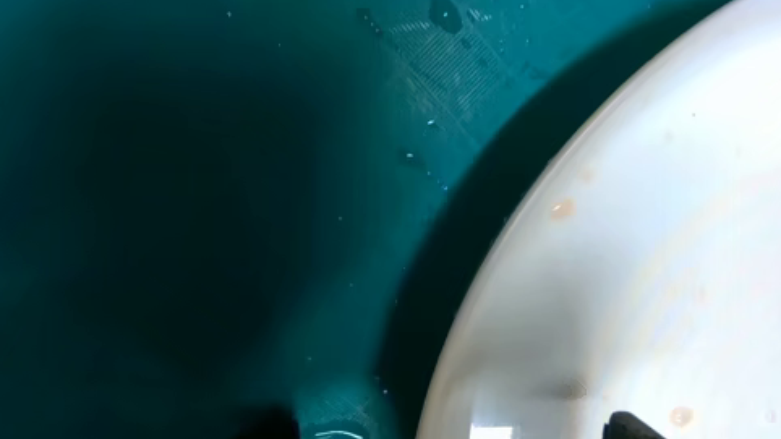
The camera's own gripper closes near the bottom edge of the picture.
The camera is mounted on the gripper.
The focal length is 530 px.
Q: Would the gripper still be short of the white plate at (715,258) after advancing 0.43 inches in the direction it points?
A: yes
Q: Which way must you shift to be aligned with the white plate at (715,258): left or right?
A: right
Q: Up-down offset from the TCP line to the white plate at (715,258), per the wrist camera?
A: up: 1.0 inches
